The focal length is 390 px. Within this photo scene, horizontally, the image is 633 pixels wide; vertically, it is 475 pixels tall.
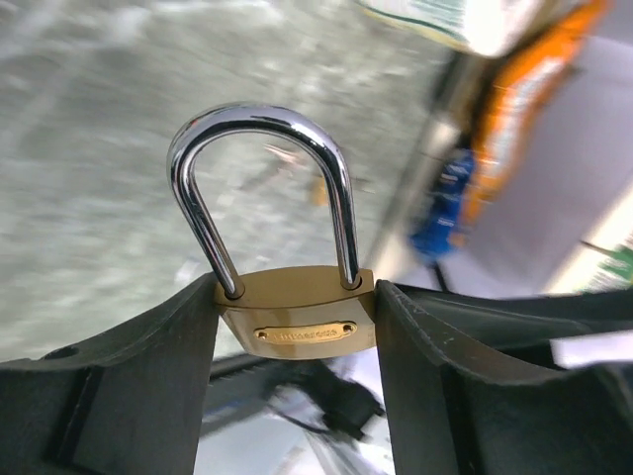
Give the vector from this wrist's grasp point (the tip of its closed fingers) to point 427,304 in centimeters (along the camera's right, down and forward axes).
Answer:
(6.0, 1.3, 3.7)

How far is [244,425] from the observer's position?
614 millimetres

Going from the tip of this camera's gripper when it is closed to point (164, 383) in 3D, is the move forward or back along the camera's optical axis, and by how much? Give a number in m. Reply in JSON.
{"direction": "back", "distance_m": 0.063}

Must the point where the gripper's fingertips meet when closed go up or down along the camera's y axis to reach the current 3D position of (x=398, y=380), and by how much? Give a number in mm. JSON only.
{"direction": "down", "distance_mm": 18}

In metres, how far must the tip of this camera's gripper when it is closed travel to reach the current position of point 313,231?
0.27

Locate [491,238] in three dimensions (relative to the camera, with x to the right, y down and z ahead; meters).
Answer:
(0.361, -0.002, 0.792)

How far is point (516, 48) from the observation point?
15.19 inches

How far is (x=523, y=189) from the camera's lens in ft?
2.52

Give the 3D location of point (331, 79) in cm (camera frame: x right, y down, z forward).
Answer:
(1.3, -12.5, 30.0)

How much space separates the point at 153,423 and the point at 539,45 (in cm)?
45.2

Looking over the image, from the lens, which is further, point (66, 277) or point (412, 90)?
point (412, 90)

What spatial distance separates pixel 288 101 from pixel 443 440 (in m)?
0.26

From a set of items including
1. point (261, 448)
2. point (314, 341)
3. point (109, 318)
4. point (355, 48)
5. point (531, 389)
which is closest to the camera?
point (531, 389)

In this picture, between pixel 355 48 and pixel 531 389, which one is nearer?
pixel 531 389

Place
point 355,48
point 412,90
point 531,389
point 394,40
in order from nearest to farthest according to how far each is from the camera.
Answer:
point 531,389, point 355,48, point 394,40, point 412,90

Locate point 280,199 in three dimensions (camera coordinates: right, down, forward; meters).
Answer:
(-0.031, -0.036, 0.342)

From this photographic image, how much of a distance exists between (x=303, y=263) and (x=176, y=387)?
1.152 feet

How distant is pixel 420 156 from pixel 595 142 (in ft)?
1.49

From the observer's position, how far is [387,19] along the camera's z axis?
0.855 ft

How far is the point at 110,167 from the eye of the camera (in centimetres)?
21.3

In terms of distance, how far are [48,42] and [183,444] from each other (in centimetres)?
16.9

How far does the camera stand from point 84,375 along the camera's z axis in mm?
57

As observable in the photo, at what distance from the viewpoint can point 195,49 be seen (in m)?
0.21

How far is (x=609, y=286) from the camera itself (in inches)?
16.43

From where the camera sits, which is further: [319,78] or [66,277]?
[319,78]

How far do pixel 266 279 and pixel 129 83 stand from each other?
0.13 m

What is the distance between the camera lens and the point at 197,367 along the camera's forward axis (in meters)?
0.11
